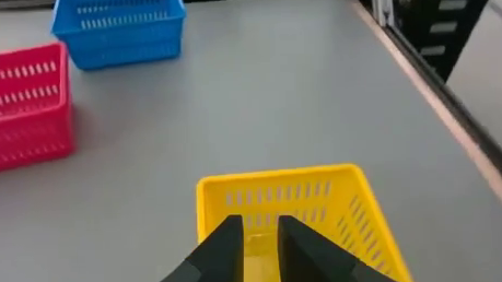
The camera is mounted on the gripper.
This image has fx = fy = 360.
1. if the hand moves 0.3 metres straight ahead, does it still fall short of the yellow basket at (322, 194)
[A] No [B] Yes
A
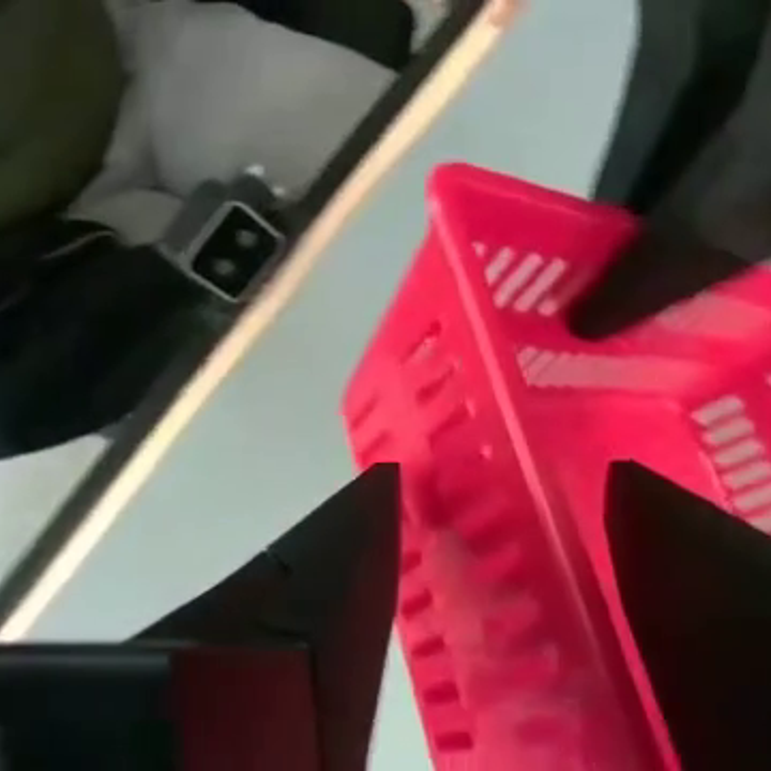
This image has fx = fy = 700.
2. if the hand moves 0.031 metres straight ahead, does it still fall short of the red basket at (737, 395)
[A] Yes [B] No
A
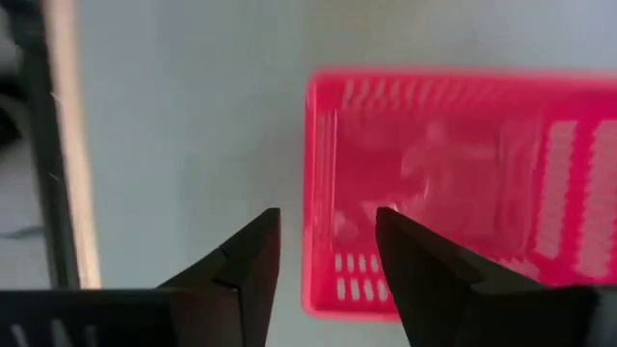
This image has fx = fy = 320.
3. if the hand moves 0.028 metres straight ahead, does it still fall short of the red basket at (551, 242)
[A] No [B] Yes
B
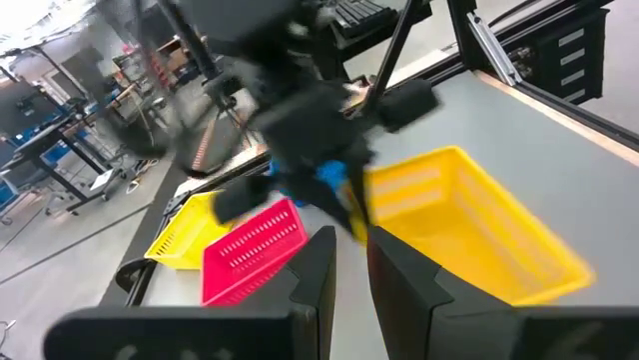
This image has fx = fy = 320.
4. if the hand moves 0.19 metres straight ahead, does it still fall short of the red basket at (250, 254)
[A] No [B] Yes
B
